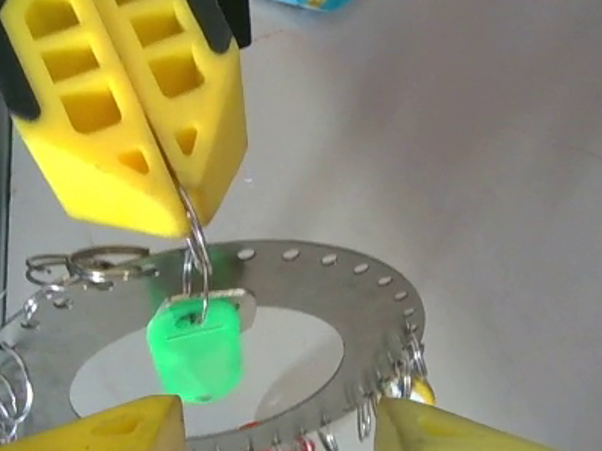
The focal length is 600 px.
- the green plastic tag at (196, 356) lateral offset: Left 2 centimetres
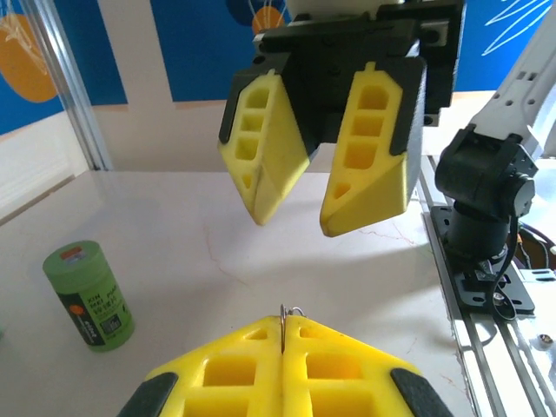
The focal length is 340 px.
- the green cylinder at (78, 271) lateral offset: Left 18 centimetres
